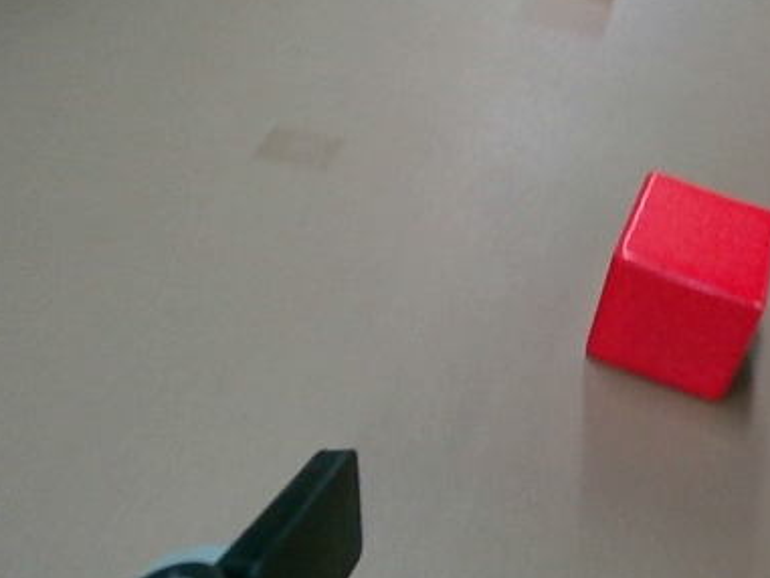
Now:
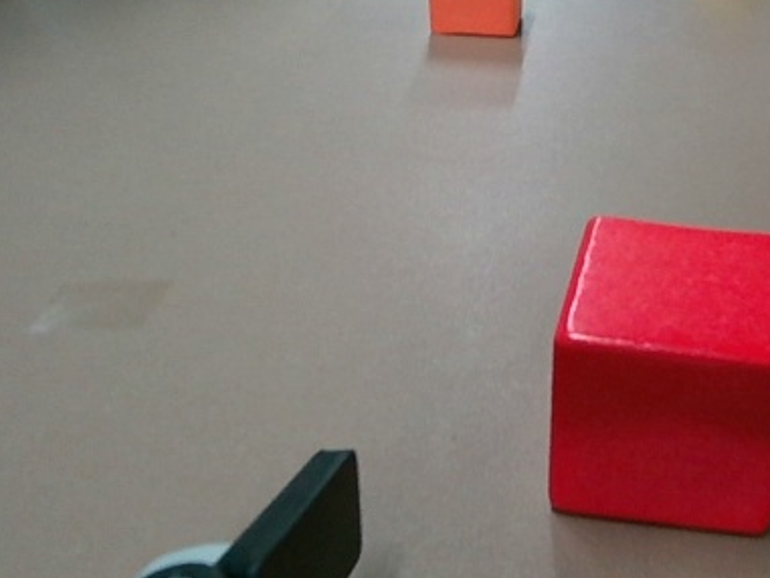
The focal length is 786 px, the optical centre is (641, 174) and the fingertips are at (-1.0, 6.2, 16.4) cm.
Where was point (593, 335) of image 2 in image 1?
[637, 258]
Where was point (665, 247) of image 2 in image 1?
[696, 205]
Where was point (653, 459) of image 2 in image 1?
[658, 339]
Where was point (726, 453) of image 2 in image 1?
[705, 346]
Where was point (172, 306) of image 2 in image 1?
[345, 163]
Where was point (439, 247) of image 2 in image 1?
[531, 155]
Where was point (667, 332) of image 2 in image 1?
[684, 265]
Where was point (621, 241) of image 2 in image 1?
[667, 194]
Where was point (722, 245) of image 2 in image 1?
[734, 212]
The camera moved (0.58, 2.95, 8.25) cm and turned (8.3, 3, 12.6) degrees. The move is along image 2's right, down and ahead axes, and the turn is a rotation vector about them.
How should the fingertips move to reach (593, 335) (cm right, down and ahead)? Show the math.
In image 1: (637, 258)
Lens distortion: small
Without the rotation = (637, 258) rotated by (-8.3, -3, -12.6) degrees = (627, 378)
Disparity in y = 378 − 335 = 43 px
Pixels from centre = 378 − 174 = 204 px
Depth = (focal length × move down − pixels from centre × move ahead) ÷ disparity = (786 × 2.95 − 204 × 8.25) ÷ 43 = (2318.7 − 1683) ÷ 43 = 635.7 ÷ 43 = 14.8 cm
Right of the camera = (x − centre x) × depth ÷ focal length = (593 − 641) × 14.8 ÷ 786 = -0.9 cm
Down from the camera = (y − centre y) × depth ÷ focal length = (335 − 174) × 14.8 ÷ 786 = 3.0 cm
Offset = (right, down, depth) − fingertips = (-0.9, 3.0, 14.8) − (-1.0, 6.2, 16.4) = (0.1, -3.2, -1.6) cm
If I closed now, would that point be between the fingertips? no
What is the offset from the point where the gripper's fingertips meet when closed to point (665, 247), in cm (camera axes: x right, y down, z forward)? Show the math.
In image 1: (696, 205)
Lens distortion: small
Without the rotation = (696, 205) rotated by (-8.3, -3, -12.6) degrees = (674, 311)
Disparity in y = 311 − 247 = 64 px
Pixels from centre = 311 − 174 = 137 px
Depth = (focal length × move down − pixels from centre × move ahead) ÷ disparity = (786 × 2.95 − 137 × 8.25) ÷ 64 = (2318.7 − 1130.25) ÷ 64 = 1188.45 ÷ 64 = 18.6 cm
Right of the camera = (x − centre x) × depth ÷ focal length = (665 − 641) × 18.6 ÷ 786 = 0.6 cm
Down from the camera = (y − centre y) × depth ÷ focal length = (247 − 174) × 18.6 ÷ 786 = 1.7 cm
Offset = (right, down, depth) − fingertips = (0.6, 1.7, 18.6) − (-1.0, 6.2, 16.4) = (1.6, -4.5, 2.2) cm
If I closed now, would that point be between the fingertips? no
